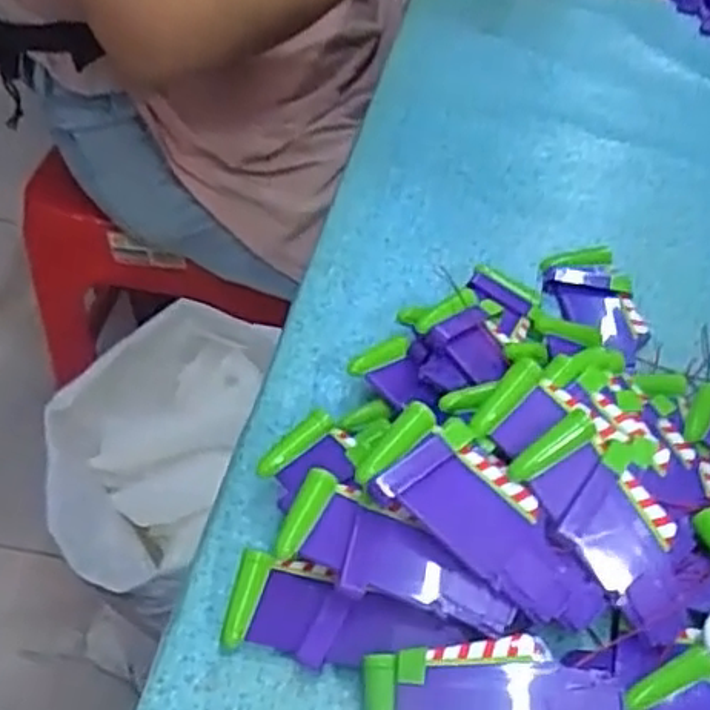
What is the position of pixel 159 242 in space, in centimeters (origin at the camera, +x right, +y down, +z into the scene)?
(-18.6, -10.6, 86.9)

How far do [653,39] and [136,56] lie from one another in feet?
1.177

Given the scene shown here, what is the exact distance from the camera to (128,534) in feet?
2.615

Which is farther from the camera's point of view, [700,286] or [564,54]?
[564,54]

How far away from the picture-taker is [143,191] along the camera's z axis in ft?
2.696

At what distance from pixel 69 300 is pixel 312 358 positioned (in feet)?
2.116

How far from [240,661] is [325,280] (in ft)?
0.678

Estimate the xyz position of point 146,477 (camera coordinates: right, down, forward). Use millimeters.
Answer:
(-197, 118, 838)

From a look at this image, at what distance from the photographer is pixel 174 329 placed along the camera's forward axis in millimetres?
929

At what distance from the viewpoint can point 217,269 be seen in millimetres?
864

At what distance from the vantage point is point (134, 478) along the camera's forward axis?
2.745ft

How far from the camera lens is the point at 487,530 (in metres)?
0.314

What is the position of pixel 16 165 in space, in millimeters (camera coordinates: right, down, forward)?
(-581, -322, 1596)

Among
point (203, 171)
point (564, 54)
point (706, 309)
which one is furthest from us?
point (203, 171)

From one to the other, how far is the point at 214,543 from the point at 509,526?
125 mm

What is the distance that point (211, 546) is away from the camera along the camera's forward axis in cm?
36.1

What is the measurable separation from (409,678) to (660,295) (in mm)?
257

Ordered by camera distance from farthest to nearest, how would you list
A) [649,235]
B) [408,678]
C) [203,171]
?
[203,171], [649,235], [408,678]

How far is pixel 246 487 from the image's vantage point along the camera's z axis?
377 millimetres

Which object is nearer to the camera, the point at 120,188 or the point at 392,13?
the point at 120,188

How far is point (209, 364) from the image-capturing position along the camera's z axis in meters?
0.910

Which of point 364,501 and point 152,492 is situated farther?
point 152,492

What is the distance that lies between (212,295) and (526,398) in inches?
24.09
